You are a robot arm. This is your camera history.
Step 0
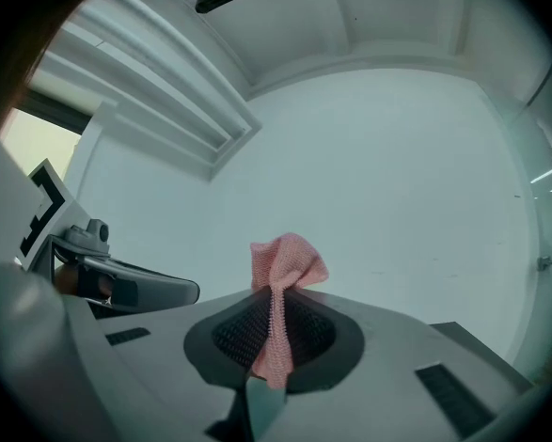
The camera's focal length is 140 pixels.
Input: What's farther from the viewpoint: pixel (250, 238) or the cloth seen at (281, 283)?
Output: It would be pixel (250, 238).
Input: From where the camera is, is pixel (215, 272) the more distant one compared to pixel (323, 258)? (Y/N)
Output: Y.
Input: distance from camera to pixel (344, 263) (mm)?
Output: 651 mm from the camera.
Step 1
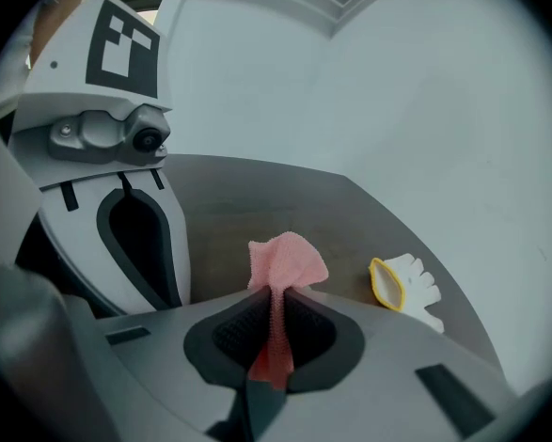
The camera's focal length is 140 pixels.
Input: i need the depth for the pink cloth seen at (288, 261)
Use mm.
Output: It's about 114 mm away.
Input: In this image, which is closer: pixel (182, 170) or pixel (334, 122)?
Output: It's pixel (182, 170).
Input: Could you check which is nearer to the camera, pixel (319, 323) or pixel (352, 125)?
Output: Pixel (319, 323), it seems.
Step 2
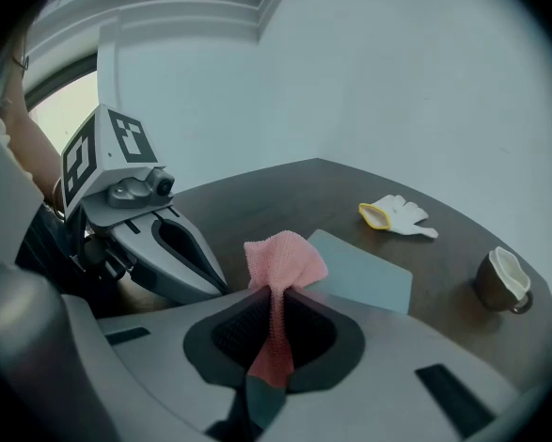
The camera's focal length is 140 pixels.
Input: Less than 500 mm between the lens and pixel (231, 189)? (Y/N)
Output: Y.
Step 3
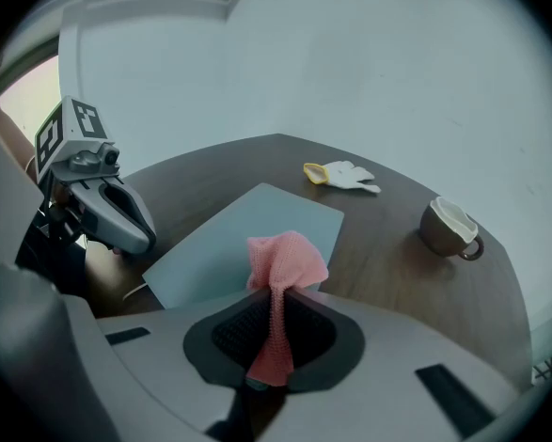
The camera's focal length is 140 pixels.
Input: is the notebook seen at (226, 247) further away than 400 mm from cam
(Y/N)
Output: N.
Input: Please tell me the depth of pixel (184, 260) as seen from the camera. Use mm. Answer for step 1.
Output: Maybe 91 mm.
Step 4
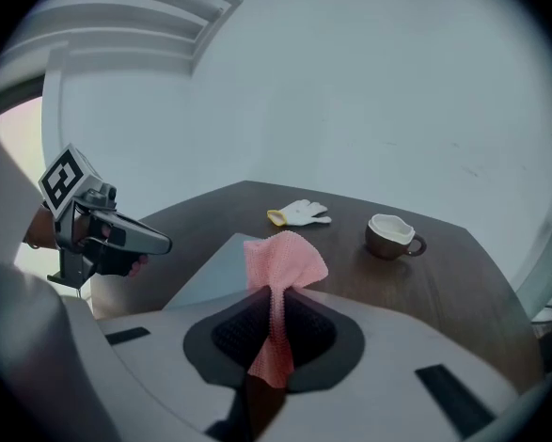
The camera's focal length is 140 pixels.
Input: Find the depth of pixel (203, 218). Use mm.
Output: Pixel (203, 218) sits about 422 mm away.
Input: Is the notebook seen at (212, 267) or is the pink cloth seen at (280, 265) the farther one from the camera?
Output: The notebook is further away.
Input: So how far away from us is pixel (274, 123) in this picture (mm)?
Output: Somewhere near 635 mm.
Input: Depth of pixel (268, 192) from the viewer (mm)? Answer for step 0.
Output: It's about 939 mm away.
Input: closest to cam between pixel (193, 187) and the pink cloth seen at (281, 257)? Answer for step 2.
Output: The pink cloth seen at (281, 257) is closest.
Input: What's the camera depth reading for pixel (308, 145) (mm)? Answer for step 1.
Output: Depth: 486 mm.
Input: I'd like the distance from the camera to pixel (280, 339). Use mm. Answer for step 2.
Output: The depth is 95 mm.
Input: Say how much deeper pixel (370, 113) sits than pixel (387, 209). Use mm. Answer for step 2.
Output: 135 mm farther.
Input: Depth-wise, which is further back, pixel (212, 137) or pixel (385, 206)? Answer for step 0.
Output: I think pixel (212, 137).
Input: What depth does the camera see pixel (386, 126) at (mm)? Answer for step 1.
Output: I'd estimate 403 mm.
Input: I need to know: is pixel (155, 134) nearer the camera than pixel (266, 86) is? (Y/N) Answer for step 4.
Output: N.
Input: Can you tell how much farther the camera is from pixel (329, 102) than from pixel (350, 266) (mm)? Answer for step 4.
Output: Just about 224 mm.
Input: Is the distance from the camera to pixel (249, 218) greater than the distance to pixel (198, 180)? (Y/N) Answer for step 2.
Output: N.
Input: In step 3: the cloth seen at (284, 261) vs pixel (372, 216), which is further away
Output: Pixel (372, 216) is more distant.
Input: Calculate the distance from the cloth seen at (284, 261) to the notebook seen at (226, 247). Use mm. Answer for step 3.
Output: About 73 mm.
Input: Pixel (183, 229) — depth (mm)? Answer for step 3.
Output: I'd say 181 mm.
